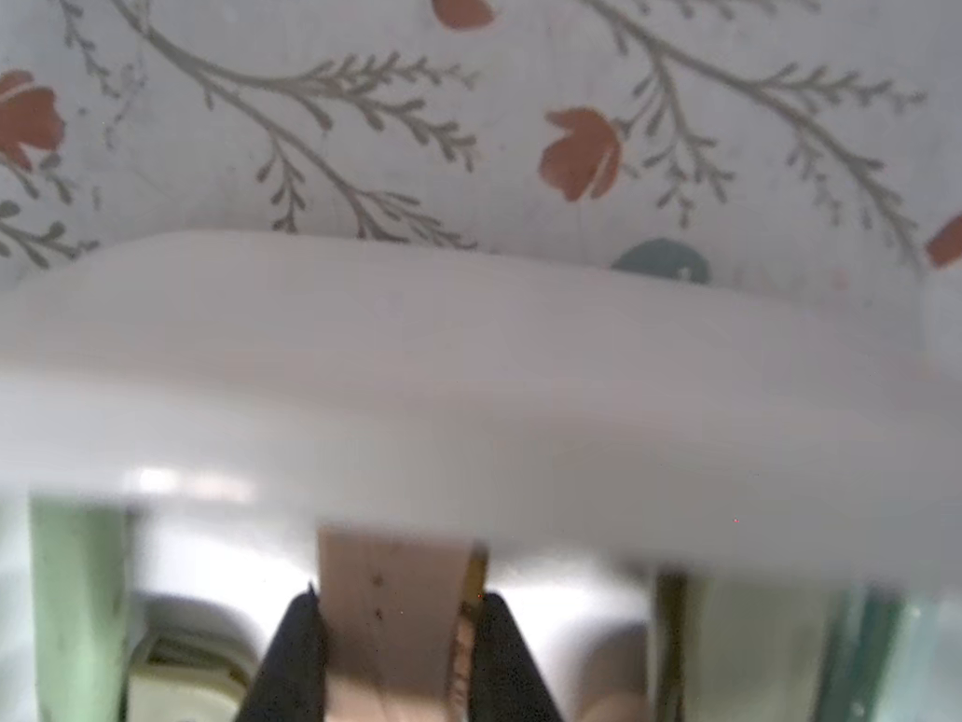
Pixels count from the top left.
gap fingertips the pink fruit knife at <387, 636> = 0.5 inches.
